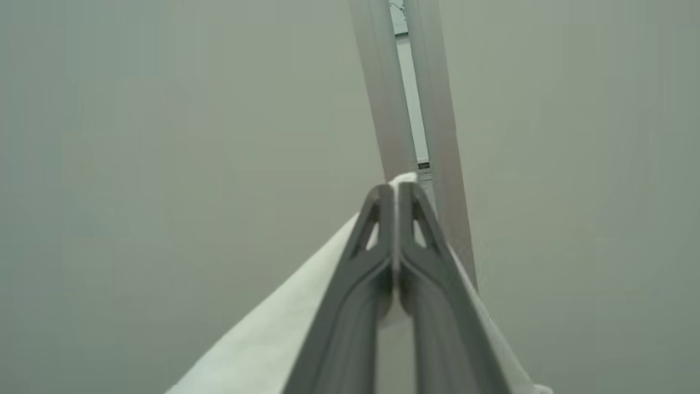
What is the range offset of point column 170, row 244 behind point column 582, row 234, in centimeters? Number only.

12.2

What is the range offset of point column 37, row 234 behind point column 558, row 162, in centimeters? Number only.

18.5

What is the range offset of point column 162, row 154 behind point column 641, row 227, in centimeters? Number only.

10.0

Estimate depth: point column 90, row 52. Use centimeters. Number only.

48.3

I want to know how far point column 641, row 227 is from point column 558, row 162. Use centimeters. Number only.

11.3

